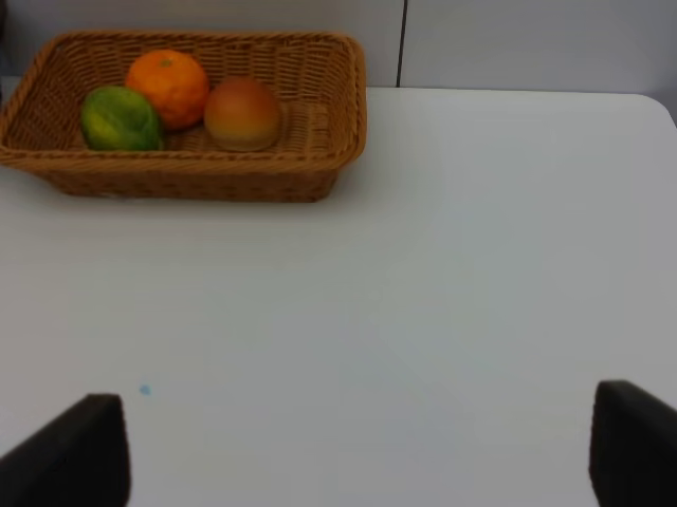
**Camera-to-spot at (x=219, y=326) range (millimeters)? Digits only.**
464

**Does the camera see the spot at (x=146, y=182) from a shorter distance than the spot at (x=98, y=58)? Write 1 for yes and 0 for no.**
1

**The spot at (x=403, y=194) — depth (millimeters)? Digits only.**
562

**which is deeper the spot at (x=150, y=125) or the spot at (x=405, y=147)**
spot at (x=405, y=147)

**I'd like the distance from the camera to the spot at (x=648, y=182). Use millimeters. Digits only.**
571

